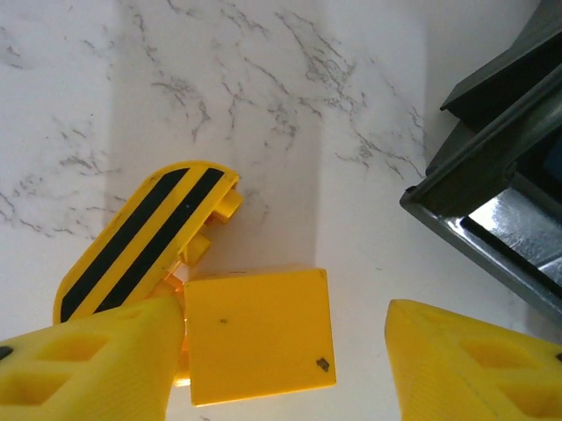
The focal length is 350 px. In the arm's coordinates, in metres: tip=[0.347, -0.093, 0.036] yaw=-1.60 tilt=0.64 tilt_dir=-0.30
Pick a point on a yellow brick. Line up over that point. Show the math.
Yellow brick: at (255, 333)
Spot straight below the gripper: (283, 316)
Error right in the picture ~ -0.008 m
Error up in the picture ~ -0.004 m
Picture right, in the arm's axes = (cos(yaw), sin(yaw)) = (cos(-1.60), sin(-1.60)) = (-0.029, -1.000)
Picture up, in the arm's axes = (-sin(yaw), cos(yaw)) = (1.000, -0.029)
Move = error right * picture right + error up * picture up = -0.008 * (-0.029, -1.000) + (-0.004) * (1.000, -0.029) = (-0.004, 0.008) m
Target = tip + move = (0.347, -0.093) + (-0.004, 0.008) = (0.343, -0.085) m
Length of the move = sqrt((-0.004)**2 + 0.008**2) = 0.009 m
Lined up to begin with (within 0.02 m)? 0.009 < 0.02, so yes
